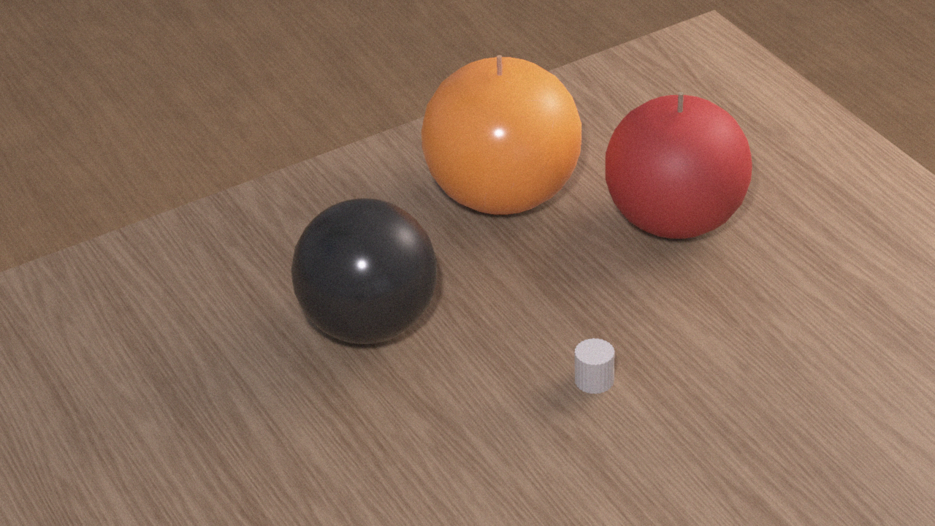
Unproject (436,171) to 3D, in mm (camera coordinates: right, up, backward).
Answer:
(-15, 45, -991)

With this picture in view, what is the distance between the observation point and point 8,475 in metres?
0.884

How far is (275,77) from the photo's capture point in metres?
2.331

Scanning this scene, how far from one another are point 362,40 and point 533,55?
203 millimetres

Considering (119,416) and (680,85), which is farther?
(680,85)

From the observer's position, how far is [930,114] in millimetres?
2231

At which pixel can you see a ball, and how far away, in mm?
(364, 271), 899 mm

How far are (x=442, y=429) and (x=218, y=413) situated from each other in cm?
10.1

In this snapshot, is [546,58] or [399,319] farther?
[546,58]

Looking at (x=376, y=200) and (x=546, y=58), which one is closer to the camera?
(x=376, y=200)

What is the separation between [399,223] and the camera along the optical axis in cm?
91.3

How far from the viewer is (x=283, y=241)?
3.298 ft

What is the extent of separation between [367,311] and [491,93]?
0.136m

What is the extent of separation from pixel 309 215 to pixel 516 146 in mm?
120

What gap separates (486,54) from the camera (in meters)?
2.353

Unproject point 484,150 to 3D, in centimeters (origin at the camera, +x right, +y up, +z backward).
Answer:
(0.8, 5.3, -96.8)

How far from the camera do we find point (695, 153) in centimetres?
95.3

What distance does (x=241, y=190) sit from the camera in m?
1.039
